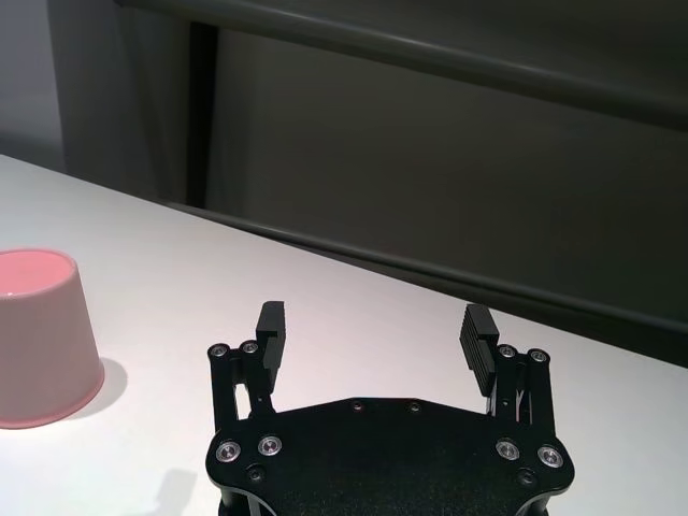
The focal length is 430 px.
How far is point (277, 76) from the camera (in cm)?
84.0
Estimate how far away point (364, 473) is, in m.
0.100
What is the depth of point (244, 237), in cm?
48.9
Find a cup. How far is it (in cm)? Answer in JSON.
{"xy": [43, 334], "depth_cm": 21.8}
